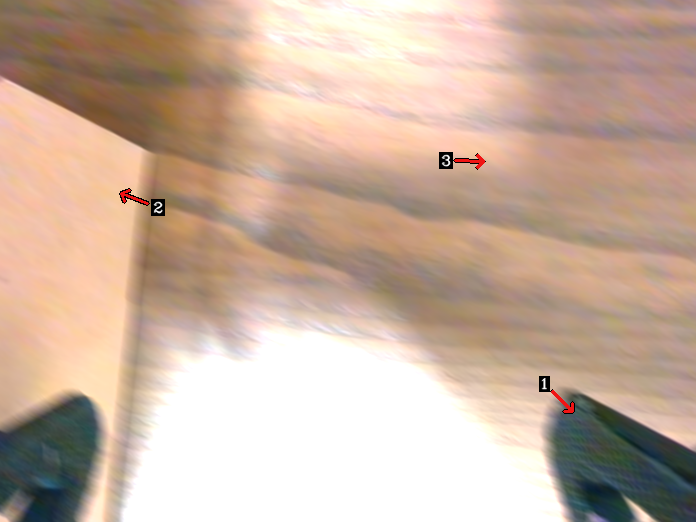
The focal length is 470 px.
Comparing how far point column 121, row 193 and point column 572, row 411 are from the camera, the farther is point column 121, row 193.
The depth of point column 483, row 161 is 134 millimetres.
